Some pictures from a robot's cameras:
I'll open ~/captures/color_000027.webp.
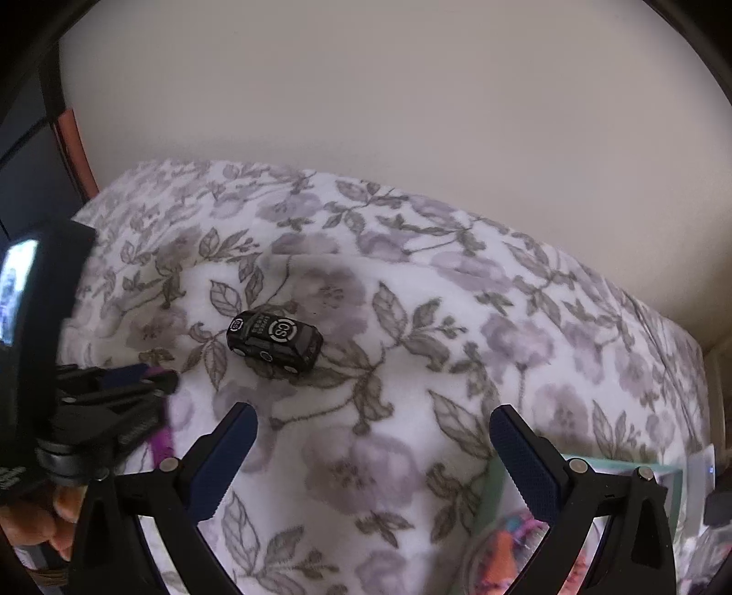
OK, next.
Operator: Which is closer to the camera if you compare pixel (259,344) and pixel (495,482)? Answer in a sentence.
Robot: Pixel (259,344) and pixel (495,482) differ in depth, and the closer of them is pixel (495,482).
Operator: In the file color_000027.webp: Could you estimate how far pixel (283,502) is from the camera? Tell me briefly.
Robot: The depth of pixel (283,502) is 143 millimetres.
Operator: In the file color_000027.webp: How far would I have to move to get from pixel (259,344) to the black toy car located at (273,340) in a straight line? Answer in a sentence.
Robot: The 3D distance between pixel (259,344) and the black toy car located at (273,340) comes to 12 millimetres.
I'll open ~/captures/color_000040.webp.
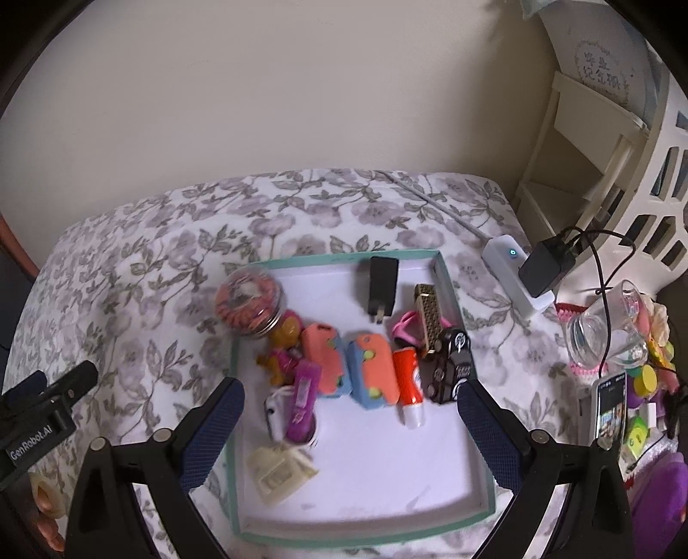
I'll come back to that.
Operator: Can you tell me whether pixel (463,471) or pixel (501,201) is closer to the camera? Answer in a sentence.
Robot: Of the two, pixel (463,471) and pixel (501,201), the one nearest the camera is pixel (463,471).
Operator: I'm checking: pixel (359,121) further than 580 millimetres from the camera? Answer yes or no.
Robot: no
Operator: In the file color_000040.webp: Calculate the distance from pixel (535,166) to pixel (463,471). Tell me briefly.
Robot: Pixel (535,166) and pixel (463,471) are 562 millimetres apart.
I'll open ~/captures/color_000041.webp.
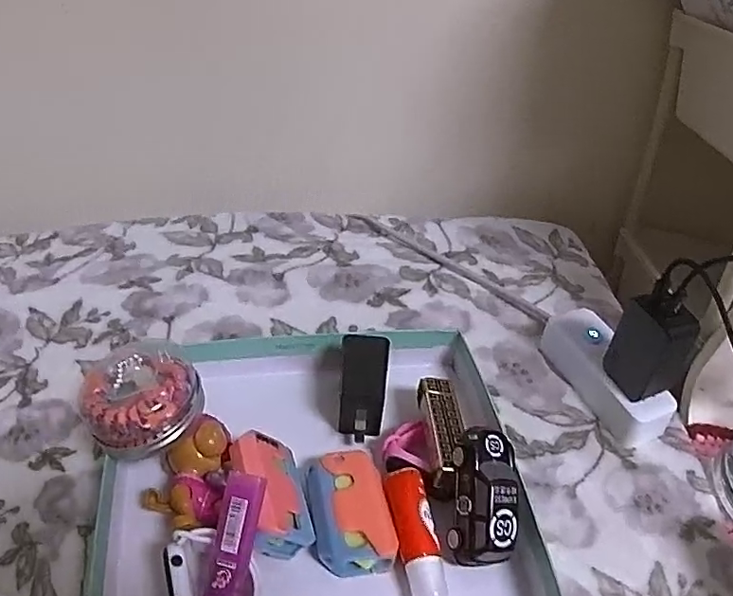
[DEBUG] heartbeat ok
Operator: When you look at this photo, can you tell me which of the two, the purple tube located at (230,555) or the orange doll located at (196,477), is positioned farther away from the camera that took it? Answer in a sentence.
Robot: Of the pair the purple tube located at (230,555) and the orange doll located at (196,477), the one farther out is the orange doll.
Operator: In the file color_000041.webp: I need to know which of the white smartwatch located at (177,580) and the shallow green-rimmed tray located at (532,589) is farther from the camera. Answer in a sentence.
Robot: Of the white smartwatch located at (177,580) and the shallow green-rimmed tray located at (532,589), the one with the larger depth is the shallow green-rimmed tray.
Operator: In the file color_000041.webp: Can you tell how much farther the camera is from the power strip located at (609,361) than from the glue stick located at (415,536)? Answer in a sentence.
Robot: From the viewpoint, the power strip located at (609,361) is farther than the glue stick located at (415,536) by approximately 109 millimetres.
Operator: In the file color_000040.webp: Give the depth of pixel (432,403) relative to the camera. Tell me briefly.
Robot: The camera is separated from pixel (432,403) by 237 millimetres.
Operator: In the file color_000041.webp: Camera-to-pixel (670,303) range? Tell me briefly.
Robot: Measured from the camera, pixel (670,303) is 351 millimetres away.
